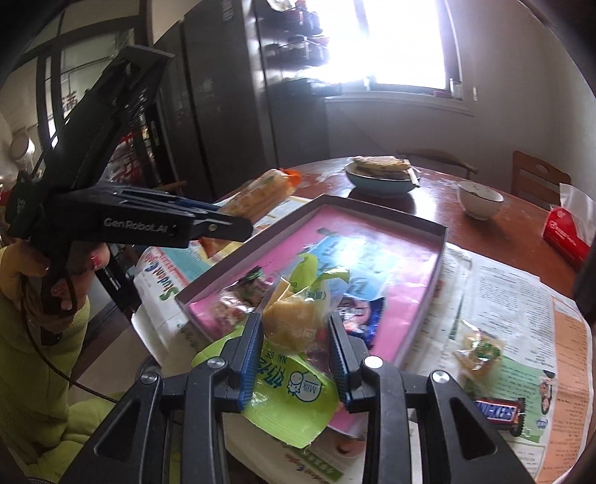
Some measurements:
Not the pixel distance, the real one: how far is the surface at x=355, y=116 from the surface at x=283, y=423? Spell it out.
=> one hundred forty-eight centimetres
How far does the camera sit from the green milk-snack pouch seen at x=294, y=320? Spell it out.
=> ten centimetres
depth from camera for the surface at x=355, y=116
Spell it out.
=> one hundred sixteen centimetres
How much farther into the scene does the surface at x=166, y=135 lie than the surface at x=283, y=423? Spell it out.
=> one hundred eighteen centimetres
